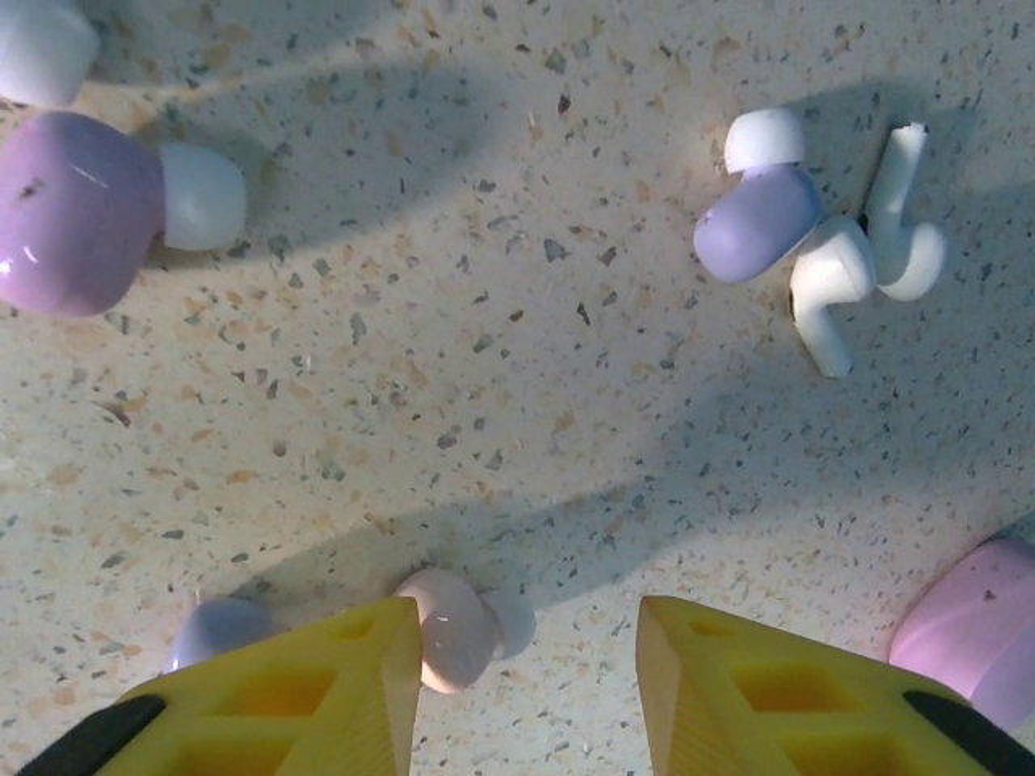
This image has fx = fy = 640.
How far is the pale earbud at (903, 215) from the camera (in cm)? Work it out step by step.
Actual size ≈ 3.0 cm
Edge pixels: (889, 139), (918, 296)
Size in pixels = √((918 − 889)² + (296 − 139)²) = 160 px
Distance from the camera = focal length × actual size / size in pixels = 640 × 3.0 / 160 = 12.0 cm
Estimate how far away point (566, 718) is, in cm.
13.5
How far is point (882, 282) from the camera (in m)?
0.122
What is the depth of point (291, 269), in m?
0.085
